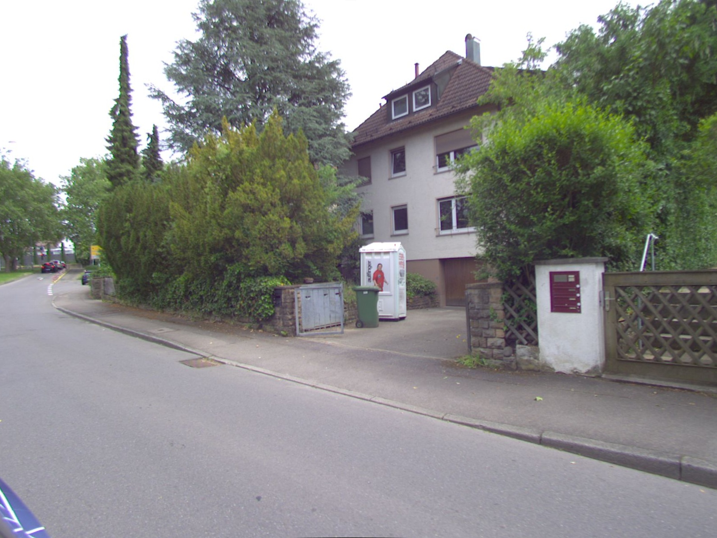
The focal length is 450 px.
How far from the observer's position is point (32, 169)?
69160 mm

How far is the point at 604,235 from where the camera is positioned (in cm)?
548

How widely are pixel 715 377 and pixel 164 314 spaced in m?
13.6

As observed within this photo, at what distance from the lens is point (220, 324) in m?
11.3

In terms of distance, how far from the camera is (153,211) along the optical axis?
1403 centimetres

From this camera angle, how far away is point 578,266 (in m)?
5.61

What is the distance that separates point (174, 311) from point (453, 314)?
11.9m

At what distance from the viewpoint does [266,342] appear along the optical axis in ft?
33.2

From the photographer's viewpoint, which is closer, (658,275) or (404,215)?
(658,275)

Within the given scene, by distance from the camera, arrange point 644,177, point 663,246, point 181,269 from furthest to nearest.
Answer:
point 181,269
point 663,246
point 644,177

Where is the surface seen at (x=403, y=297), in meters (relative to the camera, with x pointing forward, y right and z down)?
(13.39, 1.36, 0.81)

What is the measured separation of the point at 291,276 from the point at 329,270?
3.62 ft

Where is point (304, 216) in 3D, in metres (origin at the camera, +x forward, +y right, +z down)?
(10.66, -1.29, -1.22)

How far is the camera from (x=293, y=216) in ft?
37.7

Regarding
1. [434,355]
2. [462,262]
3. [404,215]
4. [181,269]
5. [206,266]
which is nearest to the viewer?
[434,355]

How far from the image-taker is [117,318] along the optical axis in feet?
57.5

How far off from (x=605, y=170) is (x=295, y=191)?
7076mm

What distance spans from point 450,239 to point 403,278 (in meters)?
9.41

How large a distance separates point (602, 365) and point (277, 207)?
22.7 ft

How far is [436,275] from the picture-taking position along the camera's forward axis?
800 inches

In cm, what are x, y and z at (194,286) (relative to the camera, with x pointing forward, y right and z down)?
(1255, -464, 48)

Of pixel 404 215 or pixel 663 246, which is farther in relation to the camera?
pixel 404 215

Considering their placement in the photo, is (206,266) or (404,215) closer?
(206,266)
